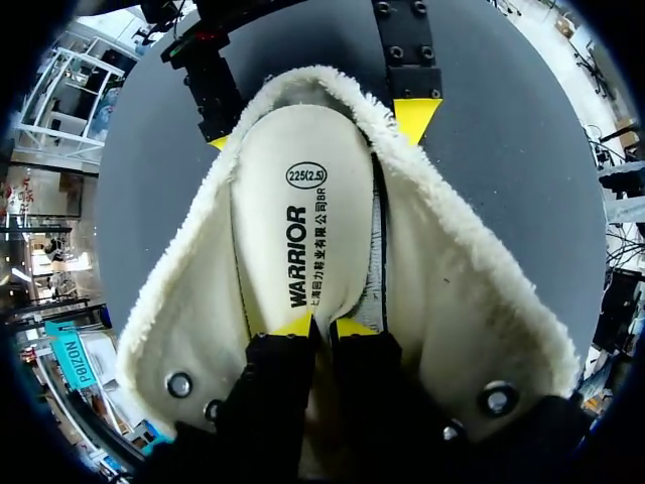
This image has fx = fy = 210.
The insole near <302, 222> is at a depth of 9.2 centimeters.
From where the picture was taken, the spot at pixel <477, 141> is about 9.2 centimeters away.
Looking through the camera, the spot at pixel <202, 169> is about 13.6 centimeters away.
The direct distance between the insole near <302, 222> and the spot at pixel <229, 118> works out to 6.4 centimeters.
The additional distance from the camera to the spot at pixel <247, 78>, beyond the spot at pixel <301, 218>, is 3.4 centimeters.
